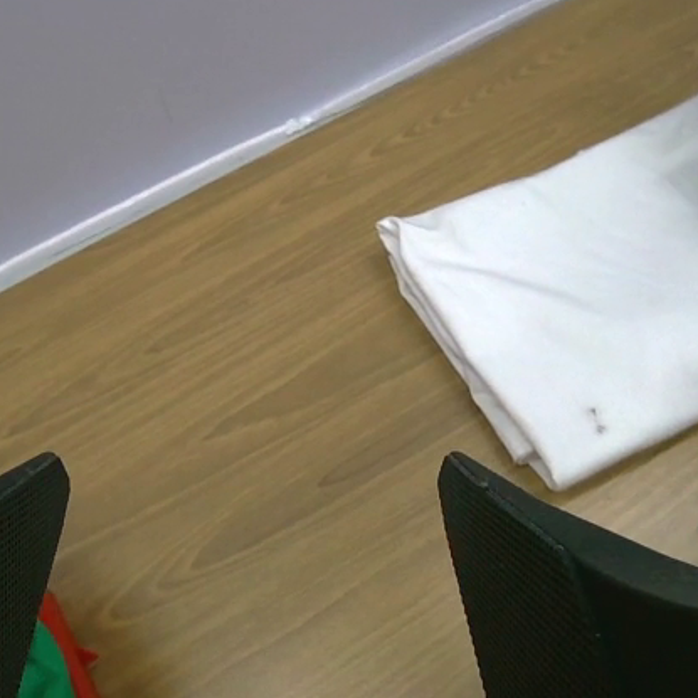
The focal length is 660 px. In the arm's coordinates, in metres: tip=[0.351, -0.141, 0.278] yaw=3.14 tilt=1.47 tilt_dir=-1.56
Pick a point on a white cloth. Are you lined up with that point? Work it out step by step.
White cloth: pixel (602, 311)
Going straight down, the gripper lands at: (351, 679)
Error right in the image ≈ 0.186 m
Error up in the image ≈ 0.218 m
Image right, in the arm's axes = (cos(yaw), sin(yaw)) = (cos(3.14), sin(3.14)) = (-1.000, 0.002)
Image up, in the arm's axes = (-sin(yaw), cos(yaw)) = (-0.002, -1.000)
Move = error right * image right + error up * image up = 0.186 * (-1.000, 0.002) + 0.218 * (-0.002, -1.000) = (-0.186, -0.218) m
New position = tip + move = (0.351, -0.141) + (-0.186, -0.218) = (0.165, -0.359) m
Length of the move = sqrt((-0.186)^2 + (-0.218)^2) = 0.287 m
Lined up (within 0.02 m)? 0.287 >= 0.02, so no
